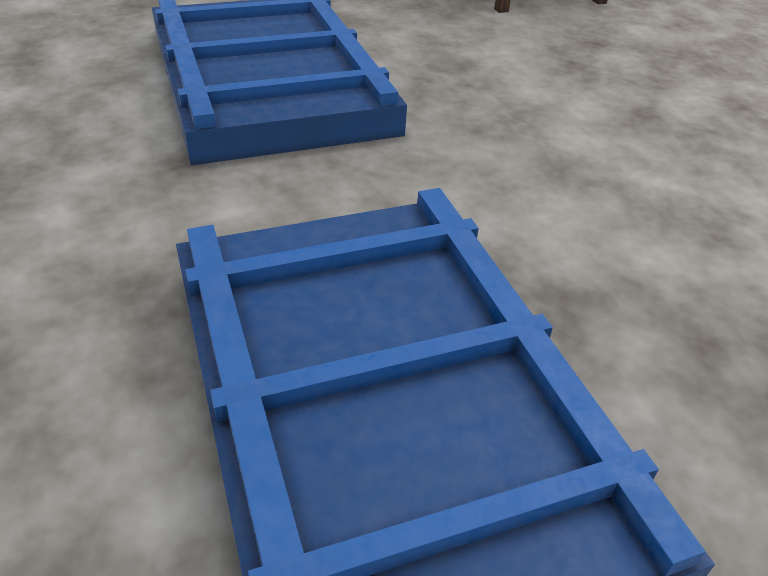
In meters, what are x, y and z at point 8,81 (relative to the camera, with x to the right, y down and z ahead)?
(-1.537, -0.845, 2.755)

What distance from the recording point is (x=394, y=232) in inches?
71.24

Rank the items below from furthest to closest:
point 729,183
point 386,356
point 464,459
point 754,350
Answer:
1. point 729,183
2. point 754,350
3. point 386,356
4. point 464,459

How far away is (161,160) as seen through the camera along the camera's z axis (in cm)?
235.9

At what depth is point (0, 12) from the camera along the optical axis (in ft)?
10.818

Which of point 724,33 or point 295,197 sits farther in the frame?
point 724,33

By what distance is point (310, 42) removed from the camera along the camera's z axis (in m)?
2.799

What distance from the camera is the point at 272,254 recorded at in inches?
67.60

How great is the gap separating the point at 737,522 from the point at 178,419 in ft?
4.046

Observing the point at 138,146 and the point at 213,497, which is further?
the point at 138,146

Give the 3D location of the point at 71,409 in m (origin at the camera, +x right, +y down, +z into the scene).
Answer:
(-0.719, 0.280, 1.549)

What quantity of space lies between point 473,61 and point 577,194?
1.107 meters

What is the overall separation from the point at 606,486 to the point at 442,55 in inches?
94.25

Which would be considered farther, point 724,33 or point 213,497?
point 724,33

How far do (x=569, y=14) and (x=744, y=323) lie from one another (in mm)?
2366

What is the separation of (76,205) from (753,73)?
298.7 centimetres

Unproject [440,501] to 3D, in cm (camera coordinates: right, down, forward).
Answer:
(10.7, 40.3, 127.1)

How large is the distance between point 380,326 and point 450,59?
6.307 ft

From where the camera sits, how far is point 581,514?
1.264 m

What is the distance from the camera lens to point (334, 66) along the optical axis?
269.7 centimetres

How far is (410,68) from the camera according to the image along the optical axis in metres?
3.025

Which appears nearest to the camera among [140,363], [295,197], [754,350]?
[140,363]

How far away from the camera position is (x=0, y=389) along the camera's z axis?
1583 millimetres
